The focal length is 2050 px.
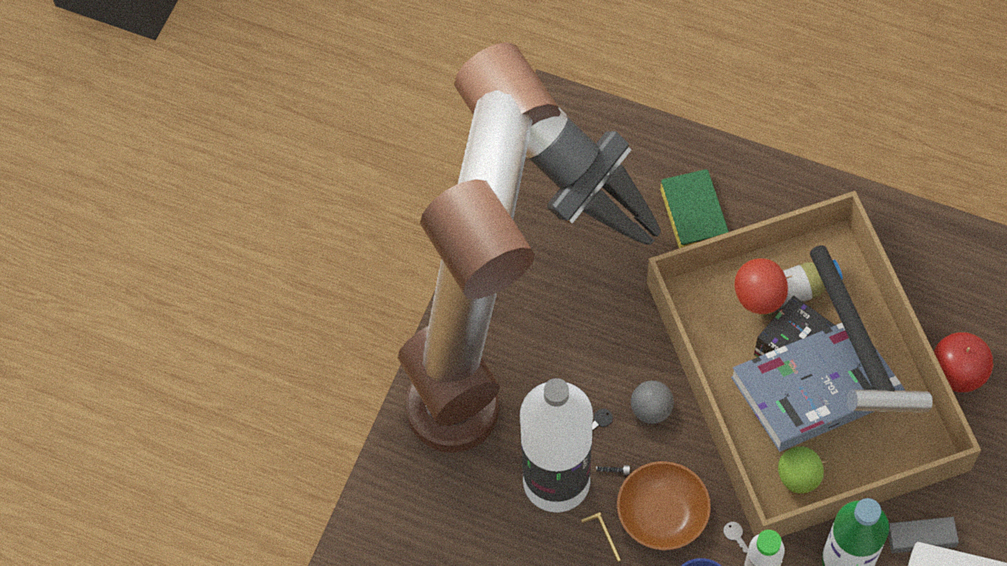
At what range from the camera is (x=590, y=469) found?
2.636m

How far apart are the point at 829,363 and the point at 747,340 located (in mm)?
141

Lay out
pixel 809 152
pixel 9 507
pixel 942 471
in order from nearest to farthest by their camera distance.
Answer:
pixel 942 471 < pixel 9 507 < pixel 809 152

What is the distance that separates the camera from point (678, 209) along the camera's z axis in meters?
2.831

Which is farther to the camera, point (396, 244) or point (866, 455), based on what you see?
point (396, 244)

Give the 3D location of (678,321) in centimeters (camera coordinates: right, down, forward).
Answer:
(23.1, 5.0, 270.7)

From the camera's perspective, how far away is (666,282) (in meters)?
2.812

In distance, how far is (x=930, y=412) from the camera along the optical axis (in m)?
2.720

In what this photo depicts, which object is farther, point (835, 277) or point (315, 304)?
point (315, 304)

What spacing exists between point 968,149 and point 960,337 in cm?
133.2

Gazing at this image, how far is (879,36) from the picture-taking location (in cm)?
406.7

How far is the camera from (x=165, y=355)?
3807 millimetres

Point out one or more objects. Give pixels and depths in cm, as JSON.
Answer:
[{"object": "key", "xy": [735, 534], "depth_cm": 265.3}, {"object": "bowl", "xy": [663, 505], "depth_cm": 267.2}]

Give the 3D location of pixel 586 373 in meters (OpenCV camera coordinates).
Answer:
(0.112, 0.122, 2.760)

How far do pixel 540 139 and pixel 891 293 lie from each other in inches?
22.26

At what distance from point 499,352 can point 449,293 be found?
0.394m

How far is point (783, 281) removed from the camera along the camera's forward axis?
268.9 cm

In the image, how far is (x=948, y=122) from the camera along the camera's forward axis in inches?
156.67
